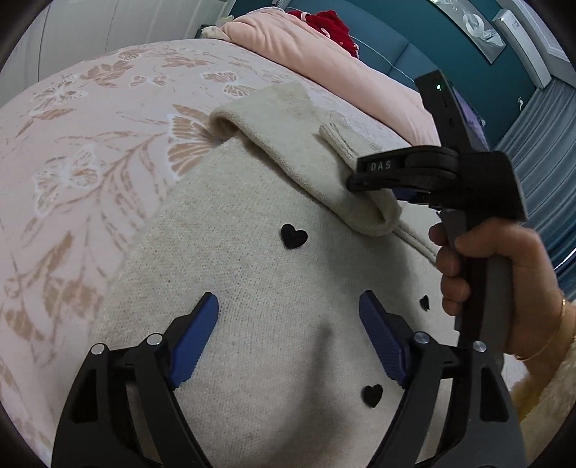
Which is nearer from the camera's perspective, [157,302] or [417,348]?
[417,348]

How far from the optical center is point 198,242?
123mm

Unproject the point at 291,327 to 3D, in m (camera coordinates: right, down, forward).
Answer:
(0.002, 0.054, 0.119)

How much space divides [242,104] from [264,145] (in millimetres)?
58

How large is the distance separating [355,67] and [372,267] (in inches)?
32.35

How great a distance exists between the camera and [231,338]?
3.97 inches

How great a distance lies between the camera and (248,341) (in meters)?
0.104

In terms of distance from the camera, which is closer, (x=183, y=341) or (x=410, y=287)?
(x=183, y=341)

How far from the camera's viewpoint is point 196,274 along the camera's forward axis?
113 mm

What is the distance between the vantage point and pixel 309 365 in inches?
4.32

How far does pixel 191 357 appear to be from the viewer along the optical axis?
0.233ft

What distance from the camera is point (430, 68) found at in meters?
1.094

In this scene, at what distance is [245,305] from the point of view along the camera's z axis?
11.5cm

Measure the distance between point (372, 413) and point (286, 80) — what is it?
641mm

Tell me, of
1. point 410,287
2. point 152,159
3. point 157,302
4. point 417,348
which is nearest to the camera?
point 417,348

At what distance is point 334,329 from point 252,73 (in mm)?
521

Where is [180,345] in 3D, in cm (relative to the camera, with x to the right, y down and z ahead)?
(-4.0, 4.1, 6.8)

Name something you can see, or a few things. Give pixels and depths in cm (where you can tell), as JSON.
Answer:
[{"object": "bed", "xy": [90, 119]}, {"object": "cream knit sweater", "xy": [251, 288], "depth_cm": 12.3}]
